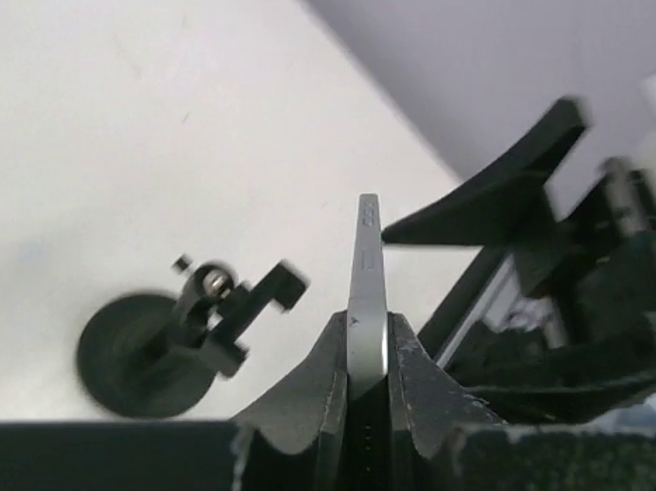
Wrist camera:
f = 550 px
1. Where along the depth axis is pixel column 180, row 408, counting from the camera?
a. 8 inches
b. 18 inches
b
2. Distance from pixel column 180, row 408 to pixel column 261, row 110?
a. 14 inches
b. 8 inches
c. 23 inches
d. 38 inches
a
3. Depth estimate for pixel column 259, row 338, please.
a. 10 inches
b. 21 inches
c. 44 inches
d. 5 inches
b
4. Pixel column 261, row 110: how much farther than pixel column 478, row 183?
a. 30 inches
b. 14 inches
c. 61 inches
b
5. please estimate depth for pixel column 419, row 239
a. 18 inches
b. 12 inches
b
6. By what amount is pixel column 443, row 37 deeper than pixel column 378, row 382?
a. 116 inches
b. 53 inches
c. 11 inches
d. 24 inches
d
